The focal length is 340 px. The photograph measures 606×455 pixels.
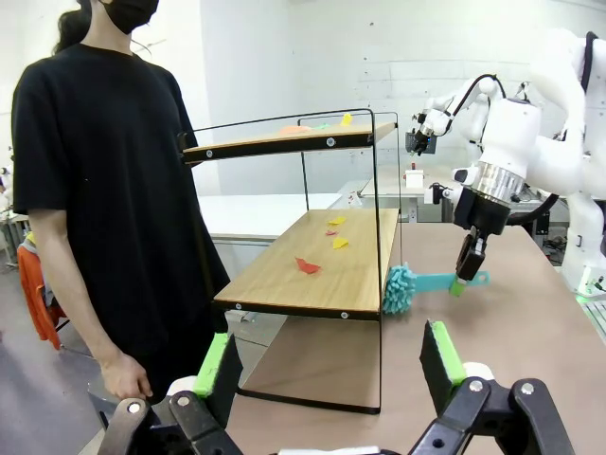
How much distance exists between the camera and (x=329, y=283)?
40.9 centimetres

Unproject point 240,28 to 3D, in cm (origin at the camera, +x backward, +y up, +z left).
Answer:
(-216.9, 149.2, 46.4)

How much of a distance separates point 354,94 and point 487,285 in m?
3.15

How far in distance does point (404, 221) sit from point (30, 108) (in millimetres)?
2035

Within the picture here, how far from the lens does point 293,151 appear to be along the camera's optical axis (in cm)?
31.3

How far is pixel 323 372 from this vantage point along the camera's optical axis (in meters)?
0.49

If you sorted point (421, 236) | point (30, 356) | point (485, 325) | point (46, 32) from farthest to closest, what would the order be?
point (46, 32), point (30, 356), point (421, 236), point (485, 325)

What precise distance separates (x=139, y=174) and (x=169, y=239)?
0.462 feet

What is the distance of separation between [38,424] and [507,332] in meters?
2.15

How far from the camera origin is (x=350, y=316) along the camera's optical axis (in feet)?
1.16

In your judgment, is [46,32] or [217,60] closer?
[217,60]

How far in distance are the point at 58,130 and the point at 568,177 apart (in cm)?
84.8

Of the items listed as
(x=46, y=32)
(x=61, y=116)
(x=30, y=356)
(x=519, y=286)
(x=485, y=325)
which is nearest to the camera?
(x=61, y=116)

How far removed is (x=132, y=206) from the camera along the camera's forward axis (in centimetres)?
55.9

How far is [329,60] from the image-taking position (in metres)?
3.31

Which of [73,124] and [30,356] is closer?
[73,124]

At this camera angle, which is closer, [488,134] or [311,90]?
[488,134]

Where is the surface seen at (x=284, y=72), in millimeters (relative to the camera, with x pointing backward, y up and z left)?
(-3047, 1543, 192)

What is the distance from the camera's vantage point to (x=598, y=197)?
0.67 metres

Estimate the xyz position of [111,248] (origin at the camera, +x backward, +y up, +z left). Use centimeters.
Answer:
(-53.0, -2.7, 33.6)

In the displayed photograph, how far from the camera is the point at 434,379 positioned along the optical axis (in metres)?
0.11

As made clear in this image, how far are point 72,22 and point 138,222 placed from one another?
0.46m

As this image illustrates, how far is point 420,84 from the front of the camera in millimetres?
3162
